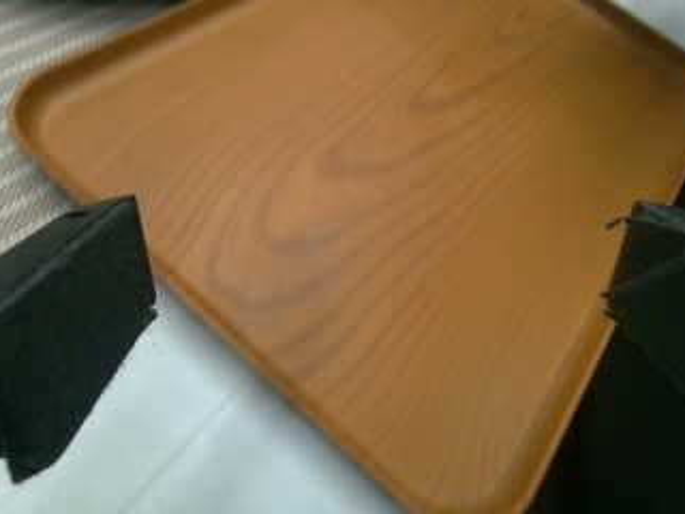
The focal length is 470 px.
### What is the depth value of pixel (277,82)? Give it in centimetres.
24.5 cm.

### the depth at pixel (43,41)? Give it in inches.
Around 8.9 in.

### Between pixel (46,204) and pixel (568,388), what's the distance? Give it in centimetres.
It comes to 23.1 cm.

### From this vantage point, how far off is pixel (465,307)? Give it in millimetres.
That's 208 mm.

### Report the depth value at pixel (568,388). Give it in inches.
I'd estimate 7.7 in.

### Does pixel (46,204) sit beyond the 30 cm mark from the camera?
No.

